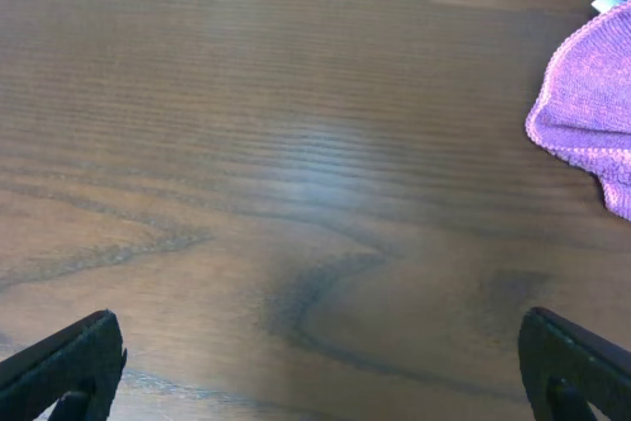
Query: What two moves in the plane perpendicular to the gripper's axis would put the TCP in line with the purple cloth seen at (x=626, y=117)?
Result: 6.1 in to the right, then 0.8 in up
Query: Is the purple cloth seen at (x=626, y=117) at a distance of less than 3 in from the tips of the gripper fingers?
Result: No
